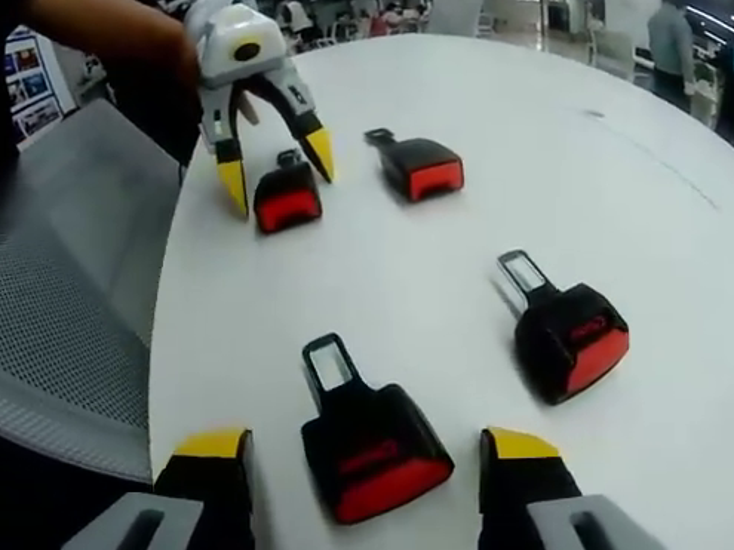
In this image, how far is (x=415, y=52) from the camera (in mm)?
831

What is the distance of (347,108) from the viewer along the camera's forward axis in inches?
17.32

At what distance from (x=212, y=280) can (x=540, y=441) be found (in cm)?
22.5

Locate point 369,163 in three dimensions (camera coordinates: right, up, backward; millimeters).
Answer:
(4, 109, -294)

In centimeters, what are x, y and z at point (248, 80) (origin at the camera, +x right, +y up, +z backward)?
(-11.1, 19.1, -24.6)

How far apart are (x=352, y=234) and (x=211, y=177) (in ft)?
0.831

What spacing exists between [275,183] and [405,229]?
0.358 feet

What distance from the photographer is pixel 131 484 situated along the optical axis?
114 mm

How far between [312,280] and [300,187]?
75mm

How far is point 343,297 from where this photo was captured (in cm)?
18.4

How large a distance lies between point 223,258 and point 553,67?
97.4 centimetres

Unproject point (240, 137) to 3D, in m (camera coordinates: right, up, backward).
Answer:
(-0.203, 0.230, -0.451)

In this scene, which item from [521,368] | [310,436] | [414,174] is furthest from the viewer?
[414,174]

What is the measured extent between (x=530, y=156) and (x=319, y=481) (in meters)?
0.319

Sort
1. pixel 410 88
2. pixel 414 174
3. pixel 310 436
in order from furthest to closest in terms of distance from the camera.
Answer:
pixel 410 88
pixel 414 174
pixel 310 436

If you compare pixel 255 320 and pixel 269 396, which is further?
pixel 255 320

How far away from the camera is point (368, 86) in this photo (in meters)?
0.529

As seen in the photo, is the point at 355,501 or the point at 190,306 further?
the point at 190,306

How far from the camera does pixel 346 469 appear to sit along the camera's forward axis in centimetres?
9.6

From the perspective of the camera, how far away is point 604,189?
223 mm

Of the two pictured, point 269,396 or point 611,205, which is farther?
point 611,205

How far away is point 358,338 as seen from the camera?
0.536ft

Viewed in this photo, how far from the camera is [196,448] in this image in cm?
7.9
